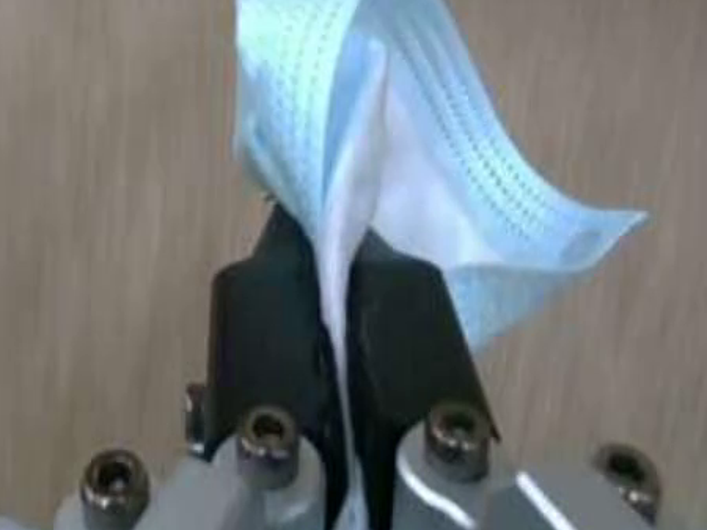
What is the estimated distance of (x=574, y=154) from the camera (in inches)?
12.00

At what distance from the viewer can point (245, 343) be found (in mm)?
112

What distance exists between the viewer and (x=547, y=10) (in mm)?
368

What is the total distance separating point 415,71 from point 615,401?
0.438 ft

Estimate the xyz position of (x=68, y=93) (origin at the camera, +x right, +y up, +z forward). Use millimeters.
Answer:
(-114, 52, 291)

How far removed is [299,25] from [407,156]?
2.6cm

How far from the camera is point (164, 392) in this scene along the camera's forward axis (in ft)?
0.71

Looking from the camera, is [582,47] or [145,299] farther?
[582,47]

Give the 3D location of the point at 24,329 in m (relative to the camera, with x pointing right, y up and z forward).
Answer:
(-0.101, -0.015, 0.223)

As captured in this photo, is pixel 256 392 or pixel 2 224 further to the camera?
pixel 2 224

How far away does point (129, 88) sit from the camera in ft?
0.97

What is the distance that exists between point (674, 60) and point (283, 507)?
1.024ft

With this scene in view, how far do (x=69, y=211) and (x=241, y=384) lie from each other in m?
0.17

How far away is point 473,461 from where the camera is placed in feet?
0.31

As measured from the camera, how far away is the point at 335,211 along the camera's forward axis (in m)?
0.12

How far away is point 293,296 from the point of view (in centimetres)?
12.0

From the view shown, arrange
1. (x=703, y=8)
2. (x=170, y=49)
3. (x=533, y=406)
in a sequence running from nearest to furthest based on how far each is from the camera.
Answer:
1. (x=533, y=406)
2. (x=170, y=49)
3. (x=703, y=8)

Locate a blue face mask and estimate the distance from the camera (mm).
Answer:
(384, 140), 133 mm
